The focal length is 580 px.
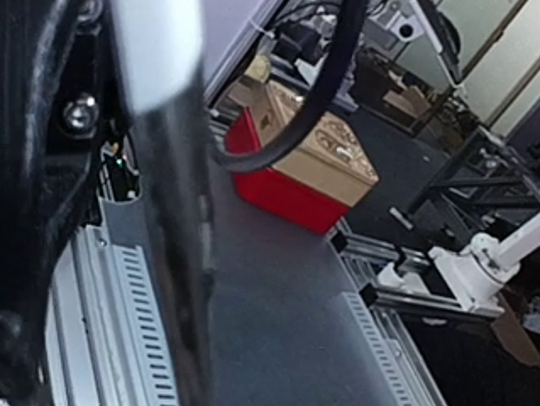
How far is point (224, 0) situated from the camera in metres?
0.81

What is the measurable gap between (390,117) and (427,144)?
44.8cm

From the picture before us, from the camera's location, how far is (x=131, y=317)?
540mm

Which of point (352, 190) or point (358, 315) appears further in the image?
point (352, 190)

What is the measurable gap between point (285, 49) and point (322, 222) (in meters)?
0.68

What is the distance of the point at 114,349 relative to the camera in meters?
0.50

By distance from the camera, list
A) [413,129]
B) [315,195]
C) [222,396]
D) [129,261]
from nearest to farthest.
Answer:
[222,396]
[129,261]
[315,195]
[413,129]

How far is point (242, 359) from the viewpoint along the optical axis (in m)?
0.60

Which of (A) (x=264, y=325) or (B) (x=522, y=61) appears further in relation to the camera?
(B) (x=522, y=61)

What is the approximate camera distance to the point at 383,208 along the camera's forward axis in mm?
3431

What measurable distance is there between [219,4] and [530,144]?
11.043ft

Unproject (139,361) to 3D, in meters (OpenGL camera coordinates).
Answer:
(-0.118, -0.146, -0.507)

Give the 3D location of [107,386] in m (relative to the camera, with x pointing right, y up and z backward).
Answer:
(-0.137, -0.159, -0.464)

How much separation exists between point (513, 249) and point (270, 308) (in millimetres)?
553

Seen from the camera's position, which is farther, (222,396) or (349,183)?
(349,183)

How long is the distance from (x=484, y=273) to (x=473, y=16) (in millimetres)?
3914

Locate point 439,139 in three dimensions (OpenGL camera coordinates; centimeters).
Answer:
(158.0, 57.9, -520.7)

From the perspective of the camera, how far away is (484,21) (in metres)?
4.40

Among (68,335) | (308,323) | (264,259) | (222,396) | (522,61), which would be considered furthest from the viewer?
(522,61)

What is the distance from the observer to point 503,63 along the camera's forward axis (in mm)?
4563

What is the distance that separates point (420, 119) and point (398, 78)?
436 millimetres

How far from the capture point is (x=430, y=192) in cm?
380.9

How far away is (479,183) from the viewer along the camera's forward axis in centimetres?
368.7
